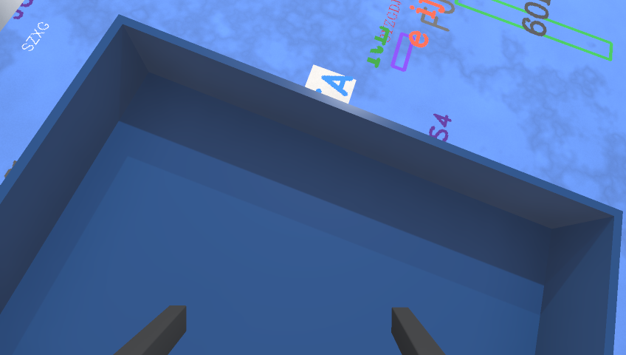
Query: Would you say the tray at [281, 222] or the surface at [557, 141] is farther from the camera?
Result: the surface at [557, 141]
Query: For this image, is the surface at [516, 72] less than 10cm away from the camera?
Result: no
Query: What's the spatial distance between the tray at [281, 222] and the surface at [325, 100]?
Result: 7.4cm
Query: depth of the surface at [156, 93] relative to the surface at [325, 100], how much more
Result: 3.5cm
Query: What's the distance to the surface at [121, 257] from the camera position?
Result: 18.9cm
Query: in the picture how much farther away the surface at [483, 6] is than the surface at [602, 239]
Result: 9.1cm
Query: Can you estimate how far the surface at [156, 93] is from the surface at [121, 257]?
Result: 9.9cm
